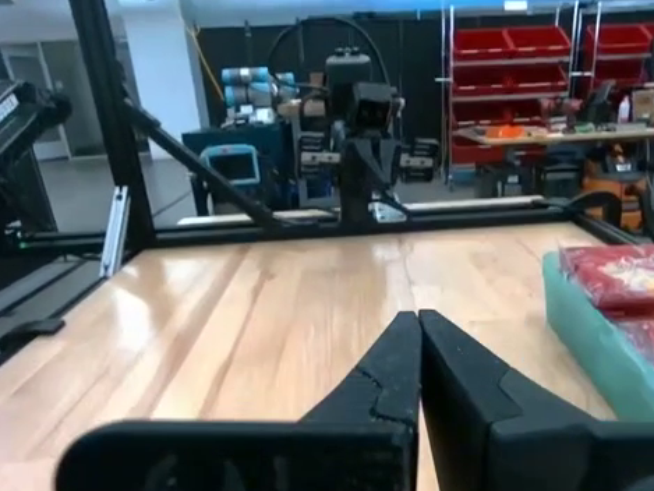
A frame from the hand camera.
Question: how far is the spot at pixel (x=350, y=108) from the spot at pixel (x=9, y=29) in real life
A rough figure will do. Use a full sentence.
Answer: A straight line from the spot at pixel (x=9, y=29) to the spot at pixel (x=350, y=108) would be 537 cm long.

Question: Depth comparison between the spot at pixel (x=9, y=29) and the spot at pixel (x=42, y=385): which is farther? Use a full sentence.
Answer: Between the spot at pixel (x=9, y=29) and the spot at pixel (x=42, y=385), the object deeper in the scene is the spot at pixel (x=9, y=29).

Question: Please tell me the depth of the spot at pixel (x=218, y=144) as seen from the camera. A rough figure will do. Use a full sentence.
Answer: The distance between the camera and the spot at pixel (x=218, y=144) comes out to 282 cm.

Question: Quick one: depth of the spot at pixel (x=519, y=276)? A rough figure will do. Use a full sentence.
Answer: The distance between the camera and the spot at pixel (x=519, y=276) comes out to 54 cm.

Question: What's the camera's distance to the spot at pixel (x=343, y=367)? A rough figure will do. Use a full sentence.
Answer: Measured from the camera, the spot at pixel (x=343, y=367) is 40 cm away.

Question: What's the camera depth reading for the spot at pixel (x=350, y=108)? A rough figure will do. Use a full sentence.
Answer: The distance between the lens and the spot at pixel (x=350, y=108) is 56 cm.

